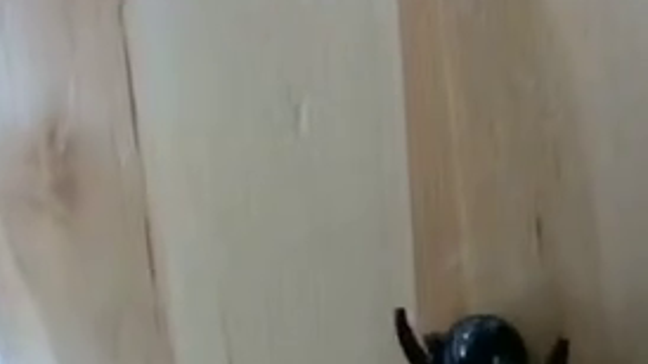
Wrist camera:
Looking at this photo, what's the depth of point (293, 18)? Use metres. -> Approximately 0.115 metres
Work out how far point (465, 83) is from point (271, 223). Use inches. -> Approximately 1.4 inches
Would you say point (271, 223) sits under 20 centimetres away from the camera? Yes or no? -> Yes
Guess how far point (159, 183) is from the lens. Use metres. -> Approximately 0.128 metres
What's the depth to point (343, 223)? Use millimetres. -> Approximately 114 millimetres
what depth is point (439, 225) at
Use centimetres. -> Approximately 10.8 centimetres
